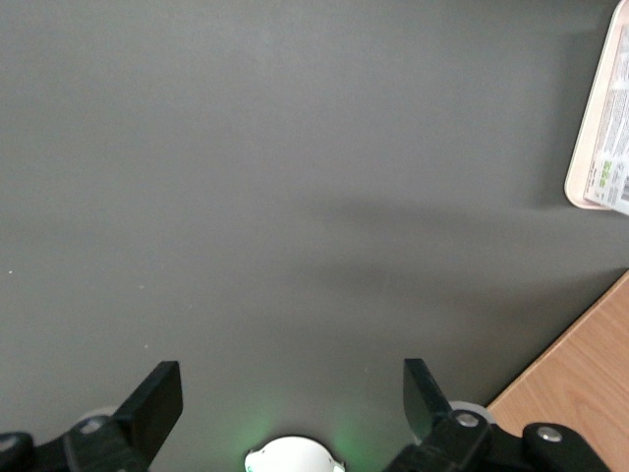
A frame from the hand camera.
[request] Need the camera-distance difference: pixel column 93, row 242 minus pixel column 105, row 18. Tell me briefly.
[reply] Estimated 10.7 cm.
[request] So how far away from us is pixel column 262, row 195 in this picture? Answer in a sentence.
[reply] It's 54.5 cm away.
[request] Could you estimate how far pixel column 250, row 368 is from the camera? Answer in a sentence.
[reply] Its depth is about 65.2 cm.
